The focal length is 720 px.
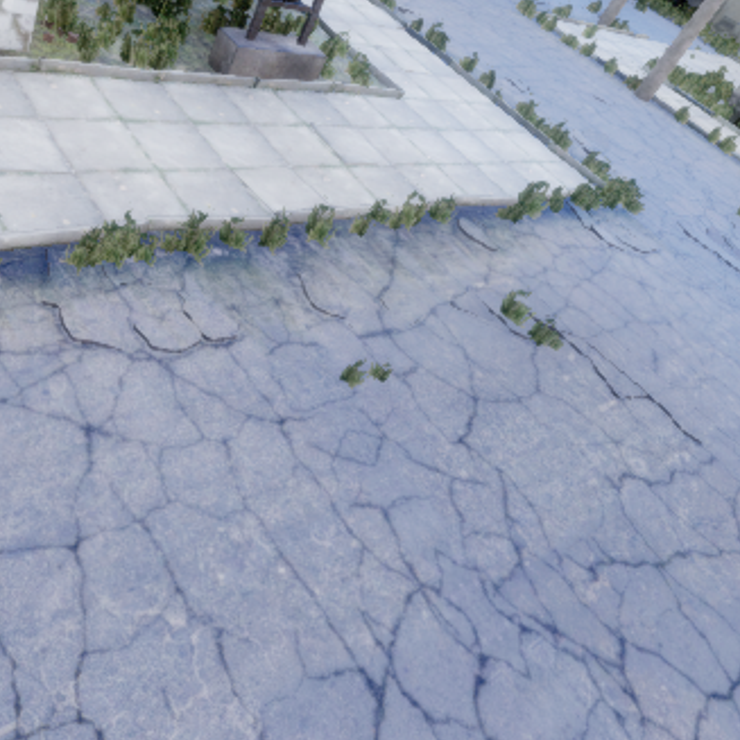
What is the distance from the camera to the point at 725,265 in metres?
13.8

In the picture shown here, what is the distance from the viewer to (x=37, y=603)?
430cm

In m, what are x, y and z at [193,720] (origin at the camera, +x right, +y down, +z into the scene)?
(-1.03, 1.96, 4.34)

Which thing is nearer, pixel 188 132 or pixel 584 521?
pixel 584 521

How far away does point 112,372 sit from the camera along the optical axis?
18.5ft

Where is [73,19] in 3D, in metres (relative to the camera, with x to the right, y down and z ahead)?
(-3.96, -4.68, 8.76)

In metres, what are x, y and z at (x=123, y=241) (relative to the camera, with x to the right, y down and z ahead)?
(-2.27, -1.19, 6.33)

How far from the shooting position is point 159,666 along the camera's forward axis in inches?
174

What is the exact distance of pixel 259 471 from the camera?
571cm

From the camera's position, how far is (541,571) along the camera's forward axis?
644cm

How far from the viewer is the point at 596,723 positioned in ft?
18.7

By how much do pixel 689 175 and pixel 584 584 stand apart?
13524 mm

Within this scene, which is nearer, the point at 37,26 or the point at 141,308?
the point at 141,308

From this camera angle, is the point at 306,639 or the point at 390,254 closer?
the point at 306,639

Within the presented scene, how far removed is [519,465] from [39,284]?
4692 millimetres

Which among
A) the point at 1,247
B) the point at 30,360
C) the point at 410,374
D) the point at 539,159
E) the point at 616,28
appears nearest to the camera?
the point at 30,360

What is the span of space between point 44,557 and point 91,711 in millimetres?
934

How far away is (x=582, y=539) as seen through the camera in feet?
22.8

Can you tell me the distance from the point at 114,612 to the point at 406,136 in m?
9.10

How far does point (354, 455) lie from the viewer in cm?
630

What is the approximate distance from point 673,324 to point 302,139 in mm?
5977

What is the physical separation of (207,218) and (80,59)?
343cm

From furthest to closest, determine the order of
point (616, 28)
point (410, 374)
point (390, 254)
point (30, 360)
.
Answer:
point (616, 28)
point (390, 254)
point (410, 374)
point (30, 360)
